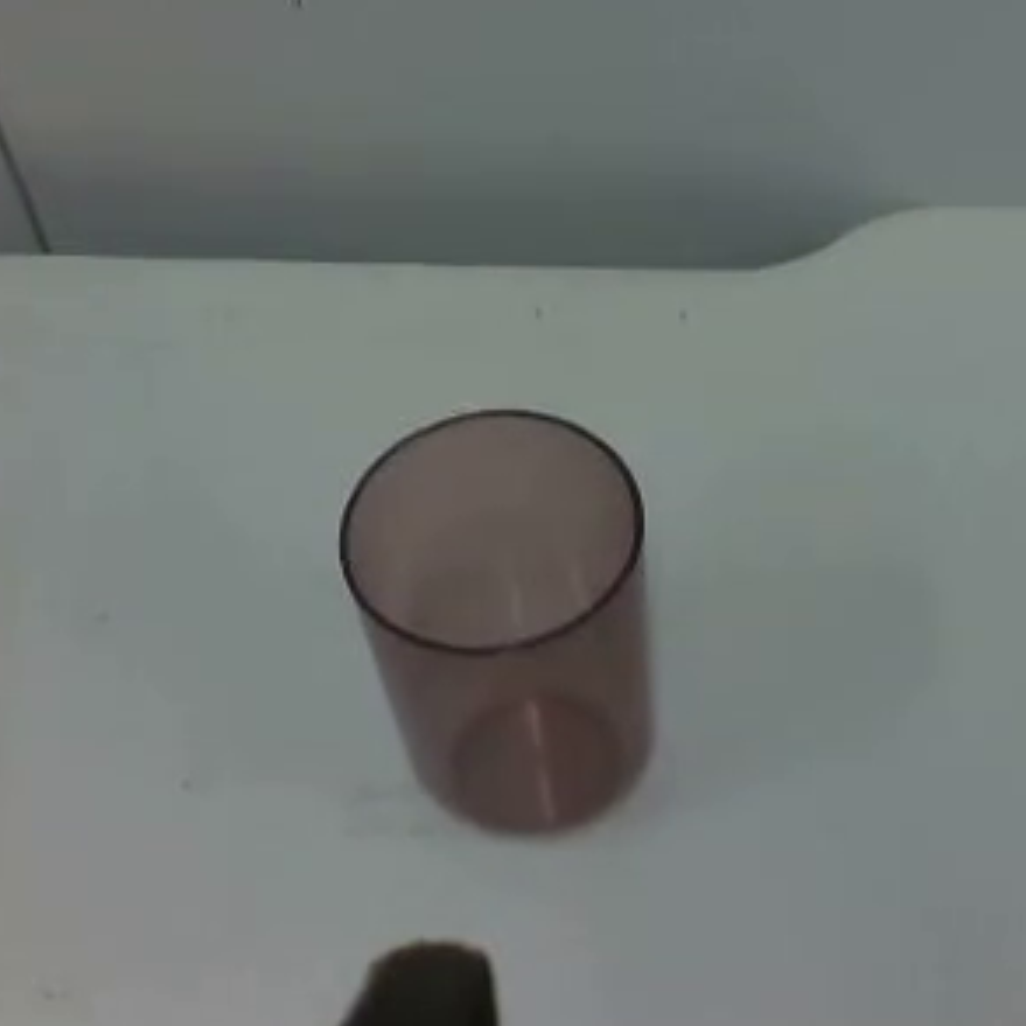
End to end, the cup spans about 4.3 in.
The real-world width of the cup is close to 2.5 in.
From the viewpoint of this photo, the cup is 20.8 in away.
